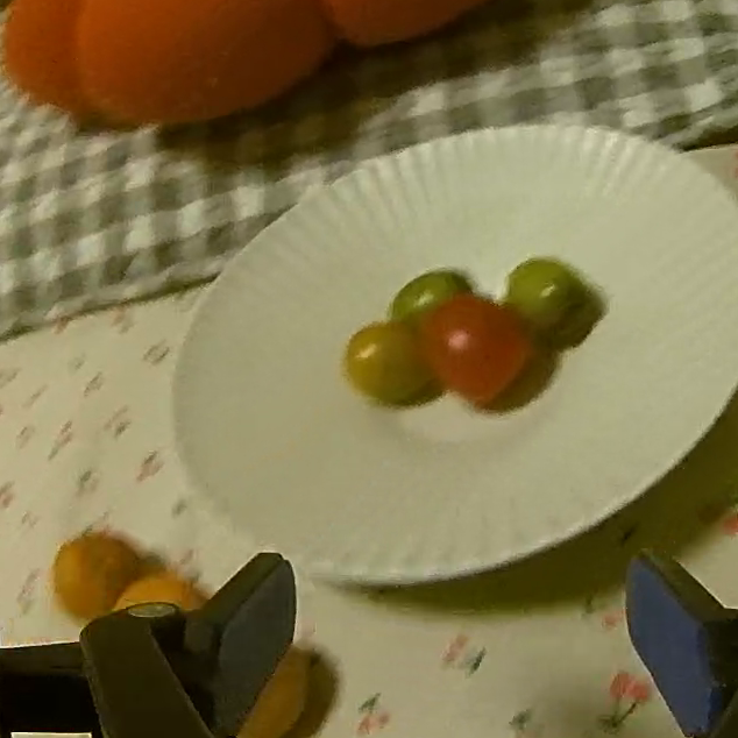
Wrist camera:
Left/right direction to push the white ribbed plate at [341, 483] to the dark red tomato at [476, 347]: right.
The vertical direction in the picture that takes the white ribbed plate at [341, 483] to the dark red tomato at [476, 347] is up.
